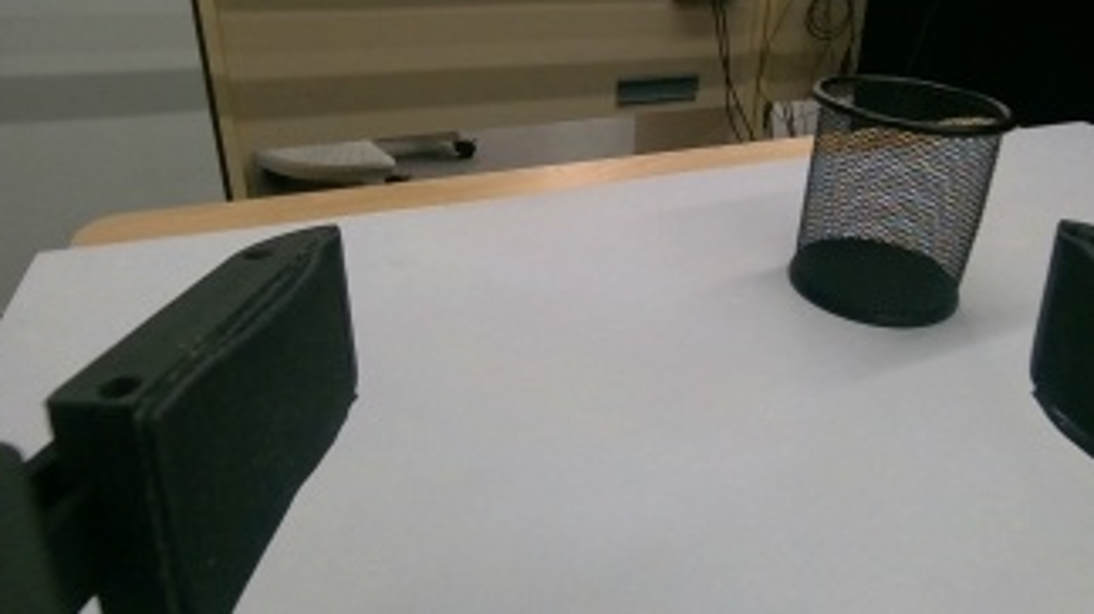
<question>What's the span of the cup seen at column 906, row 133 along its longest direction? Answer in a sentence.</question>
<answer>The true length of the cup seen at column 906, row 133, not its pixel size, is 12.4 cm.</answer>
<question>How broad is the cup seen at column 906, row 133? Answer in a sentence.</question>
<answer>The cup seen at column 906, row 133 has a width of 7.8 cm.</answer>
